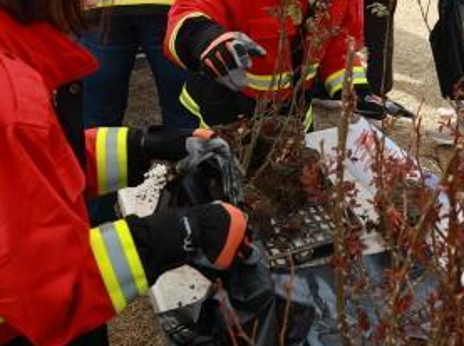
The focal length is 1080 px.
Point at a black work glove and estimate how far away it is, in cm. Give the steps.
Pixel: (188, 238)
Edge pixels: (134, 244), (245, 231)
Apparent size = sqrt((245 - 134)^2 + (244 - 231)^2) = 112 px
Actual size ≈ 22.2 cm
Distance from the camera = focal length * actual size / apparent size = 1080 * 22.2 / 112 = 214.1 cm
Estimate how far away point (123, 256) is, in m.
2.055
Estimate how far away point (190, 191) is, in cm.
236.5
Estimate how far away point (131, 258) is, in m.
2.062
